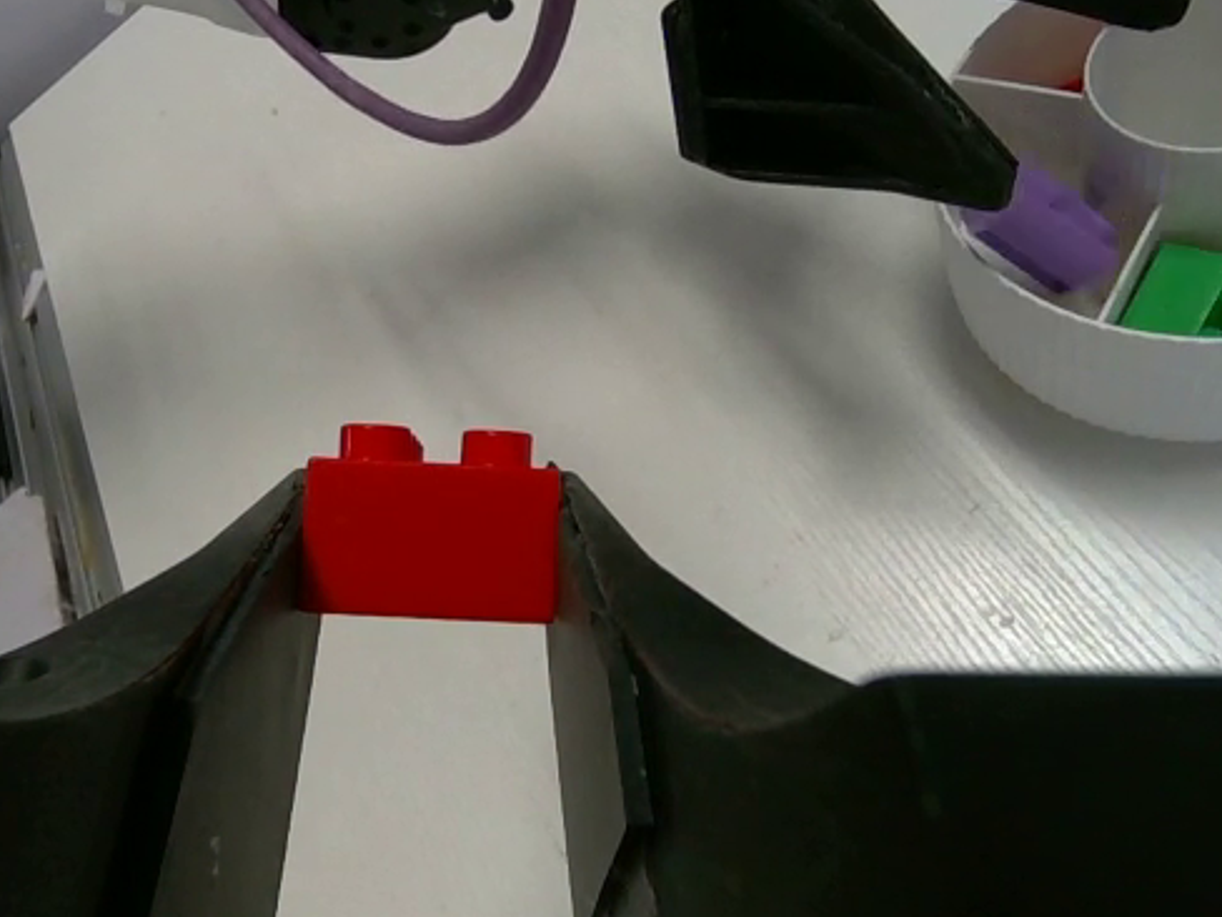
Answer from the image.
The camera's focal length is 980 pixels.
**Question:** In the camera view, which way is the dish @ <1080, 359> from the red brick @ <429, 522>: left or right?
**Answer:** right

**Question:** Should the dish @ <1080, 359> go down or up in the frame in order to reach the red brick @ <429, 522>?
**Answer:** down

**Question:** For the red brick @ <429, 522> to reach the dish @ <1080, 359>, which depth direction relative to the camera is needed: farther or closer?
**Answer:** farther

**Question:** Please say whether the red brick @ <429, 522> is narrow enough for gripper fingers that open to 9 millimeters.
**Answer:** No.

